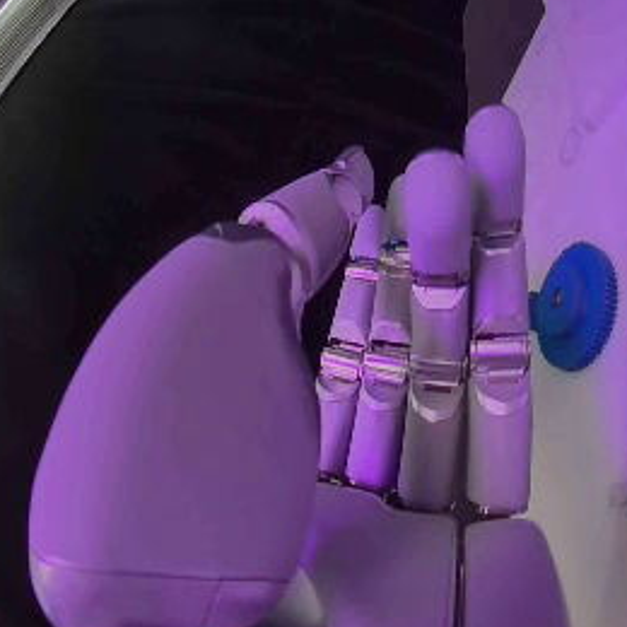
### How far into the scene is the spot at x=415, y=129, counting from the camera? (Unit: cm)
Depth: 77.5 centimeters.

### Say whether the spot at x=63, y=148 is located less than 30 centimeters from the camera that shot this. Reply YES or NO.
NO

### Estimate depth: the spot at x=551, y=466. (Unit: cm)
Roughly 16.0 centimeters from the viewpoint.

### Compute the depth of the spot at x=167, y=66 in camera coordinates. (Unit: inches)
30.5 inches, roughly.

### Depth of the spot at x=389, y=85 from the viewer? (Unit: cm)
79.5 centimeters from the camera.

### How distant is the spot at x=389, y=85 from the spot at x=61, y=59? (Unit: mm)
~1073 millimeters

